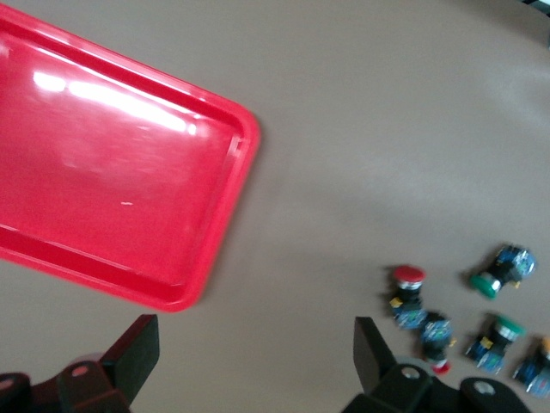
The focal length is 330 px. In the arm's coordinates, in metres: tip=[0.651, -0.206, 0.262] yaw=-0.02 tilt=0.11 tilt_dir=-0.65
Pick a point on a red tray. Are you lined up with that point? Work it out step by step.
Red tray: at (125, 159)
Where the gripper would land: (251, 228)
Error right in the image ≈ -0.149 m
Error up in the image ≈ 0.089 m
Image right, in the arm's axes = (cos(yaw), sin(yaw)) = (cos(-0.02), sin(-0.02)) = (1.000, -0.020)
Image up, in the arm's axes = (-sin(yaw), cos(yaw)) = (0.020, 1.000)
Move = error right × image right + error up × image up = -0.149 × (1.000, -0.020) + 0.089 × (0.020, 1.000) = (-0.147, 0.092) m
New position = tip + move = (0.651, -0.206) + (-0.147, 0.092) = (0.504, -0.114) m
Distance to move = √((-0.147)² + 0.092²) = 0.173 m
Lined up (within 0.02 m)? 0.173 ≥ 0.02, so no
